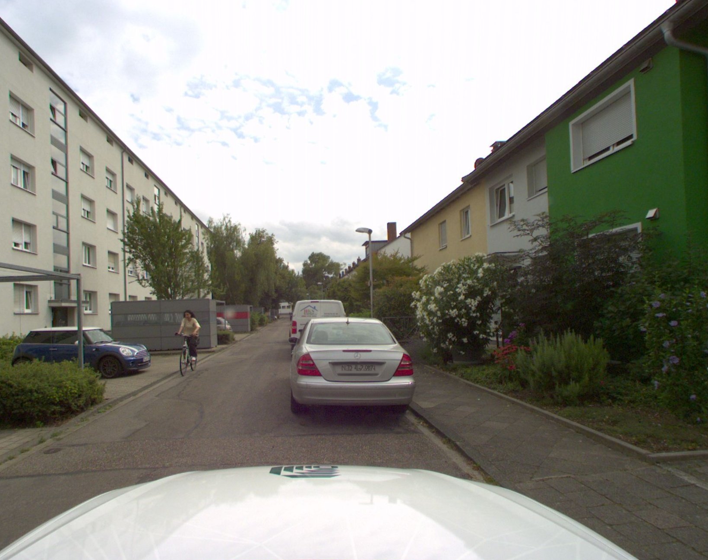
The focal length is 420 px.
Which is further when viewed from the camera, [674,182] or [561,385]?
[674,182]

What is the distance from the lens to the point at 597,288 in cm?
766

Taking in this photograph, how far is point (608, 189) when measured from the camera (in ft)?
30.9

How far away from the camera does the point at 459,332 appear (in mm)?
9737

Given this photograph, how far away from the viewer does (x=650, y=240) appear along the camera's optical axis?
7211mm

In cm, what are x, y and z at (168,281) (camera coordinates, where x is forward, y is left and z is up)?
(2286, 1078, -8)

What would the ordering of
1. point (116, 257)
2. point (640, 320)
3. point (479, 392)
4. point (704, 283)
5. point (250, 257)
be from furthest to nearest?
point (250, 257) > point (116, 257) > point (479, 392) > point (704, 283) > point (640, 320)

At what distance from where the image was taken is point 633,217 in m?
8.82

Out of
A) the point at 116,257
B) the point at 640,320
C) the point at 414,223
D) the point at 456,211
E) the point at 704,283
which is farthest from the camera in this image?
the point at 116,257

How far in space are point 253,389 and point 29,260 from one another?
16276mm

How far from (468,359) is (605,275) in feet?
10.9

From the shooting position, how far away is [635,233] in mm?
8591

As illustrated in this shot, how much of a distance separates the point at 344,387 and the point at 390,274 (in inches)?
541

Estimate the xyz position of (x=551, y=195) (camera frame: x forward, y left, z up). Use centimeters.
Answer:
(1129, -476, 202)

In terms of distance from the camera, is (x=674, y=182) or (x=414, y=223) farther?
(x=414, y=223)

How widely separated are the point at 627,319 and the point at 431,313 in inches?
147

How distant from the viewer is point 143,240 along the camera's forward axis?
22.1m

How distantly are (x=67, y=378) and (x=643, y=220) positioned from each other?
10.3 meters

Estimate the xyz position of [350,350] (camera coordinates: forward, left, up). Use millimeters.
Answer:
(5586, 84, -938)

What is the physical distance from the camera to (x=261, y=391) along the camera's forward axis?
7905 mm

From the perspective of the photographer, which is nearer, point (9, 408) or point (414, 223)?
point (9, 408)

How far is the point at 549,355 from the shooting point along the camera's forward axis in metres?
6.23

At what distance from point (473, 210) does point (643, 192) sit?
8.41 m
